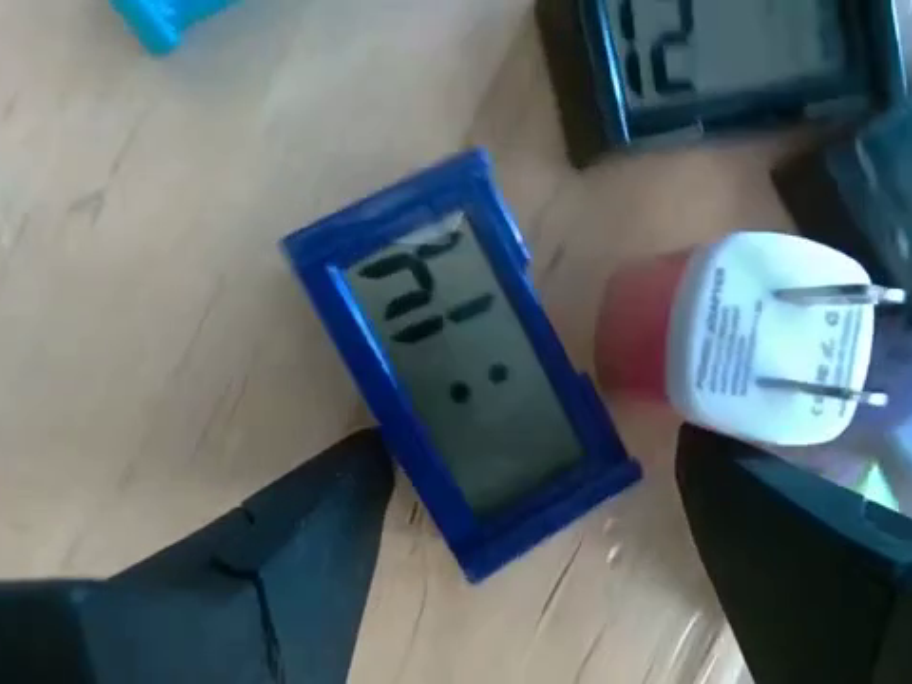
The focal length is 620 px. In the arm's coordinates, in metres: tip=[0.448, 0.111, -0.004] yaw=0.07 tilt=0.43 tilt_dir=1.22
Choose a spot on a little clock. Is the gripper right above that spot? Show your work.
Little clock: at (462, 380)
Going straight down, the gripper lands at: (545, 446)
Error right in the image ≈ -0.017 m
Error up in the image ≈ 0.012 m
Image right, in the arm's axes = (cos(yaw), sin(yaw)) = (cos(0.07), sin(0.07)) = (0.998, 0.070)
Image up, in the arm's axes = (-sin(yaw), cos(yaw)) = (-0.070, 0.998)
Move = error right · image right + error up · image up = -0.017 · (0.998, 0.070) + 0.012 · (-0.070, 0.998) = (-0.018, 0.011) m
Goal = tip + move = (0.448, 0.111) + (-0.018, 0.011) = (0.430, 0.122) m
Distance to move = √((-0.018)² + 0.011²) = 0.021 m
Lined up (within 0.02 m)? 0.021 ≥ 0.02, so no
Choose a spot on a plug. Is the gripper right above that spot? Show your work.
Plug: at (749, 342)
Going straight down, the gripper lands at: (545, 446)
Error right in the image ≈ 0.018 m
Error up in the image ≈ 0.018 m
Image right, in the arm's axes = (cos(yaw), sin(yaw)) = (cos(0.07), sin(0.07)) = (0.998, 0.070)
Image up, in the arm's axes = (-sin(yaw), cos(yaw)) = (-0.070, 0.998)
Move = error right · image right + error up · image up = 0.018 · (0.998, 0.070) + 0.018 · (-0.070, 0.998) = (0.017, 0.019) m
Goal = tip + move = (0.448, 0.111) + (0.017, 0.019) = (0.465, 0.130) m
Distance to move = √(0.017² + 0.019²) = 0.025 m
Lined up (within 0.02 m)? 0.025 ≥ 0.02, so no
